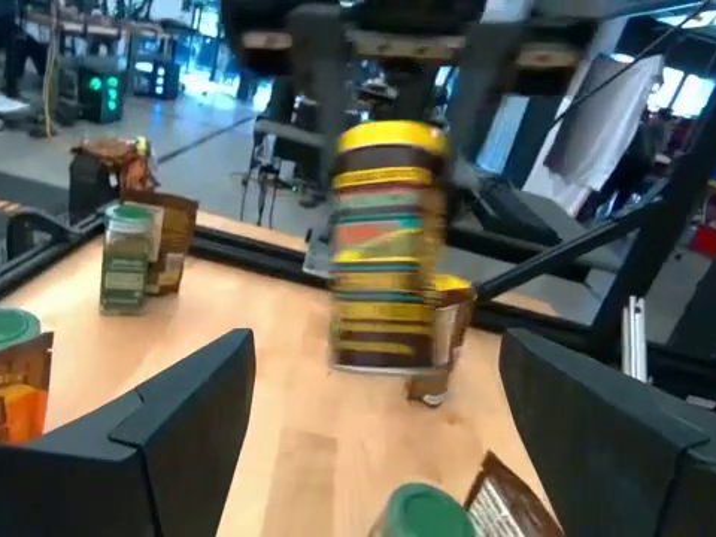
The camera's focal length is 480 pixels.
(1) Work out how far the point at (x=682, y=52) is from the camera's viewpoint. In cm, please.
Solution: From where the picture was taken, the point at (x=682, y=52) is about 382 centimetres away.
(2) Work out how far the point at (x=472, y=85) is from the camera's viewpoint. In cm, please.
Solution: From where the picture was taken, the point at (x=472, y=85) is about 23 centimetres away.
(3) Work out how far the point at (x=187, y=469) is from the camera's viewpoint. In cm, please.
Solution: From where the picture was taken, the point at (x=187, y=469) is about 7 centimetres away.
(4) Work out how far the point at (x=407, y=48) is from the camera's viewpoint. In cm, please.
Solution: From where the picture was taken, the point at (x=407, y=48) is about 25 centimetres away.
(5) Work out how far the point at (x=15, y=217) is from the camera's viewpoint. In cm, please.
Solution: From where the picture was taken, the point at (x=15, y=217) is about 56 centimetres away.
